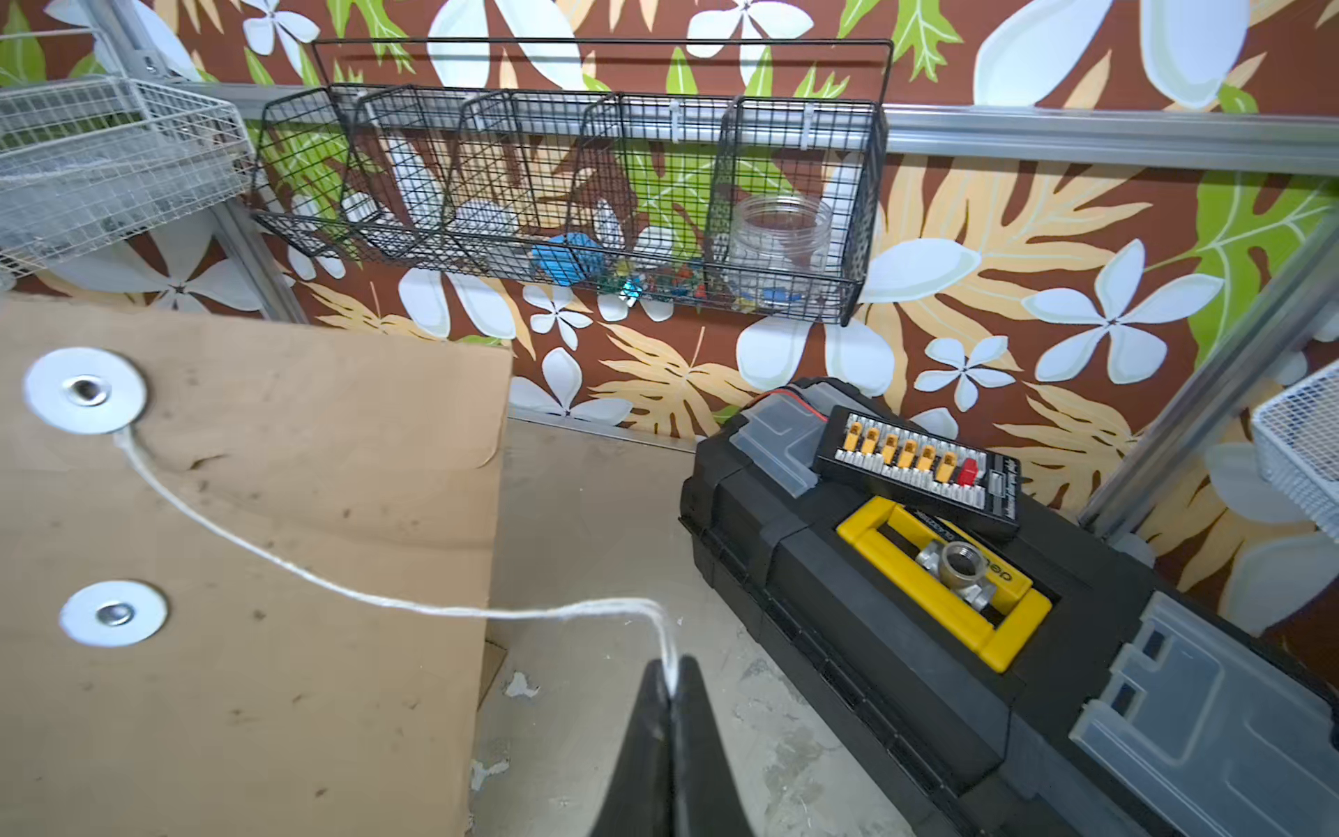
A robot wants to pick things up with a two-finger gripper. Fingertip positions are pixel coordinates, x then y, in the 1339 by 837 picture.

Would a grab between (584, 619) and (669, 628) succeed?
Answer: Yes

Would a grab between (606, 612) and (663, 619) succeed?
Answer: No

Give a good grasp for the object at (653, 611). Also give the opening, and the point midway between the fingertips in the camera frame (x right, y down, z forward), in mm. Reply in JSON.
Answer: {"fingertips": [[616, 642], [651, 592]], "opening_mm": 60, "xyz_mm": [-33, 192, 486]}

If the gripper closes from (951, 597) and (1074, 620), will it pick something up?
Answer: No

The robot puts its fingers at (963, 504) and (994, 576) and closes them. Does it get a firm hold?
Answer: No

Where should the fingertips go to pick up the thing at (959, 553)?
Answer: [[940, 534], [971, 614]]

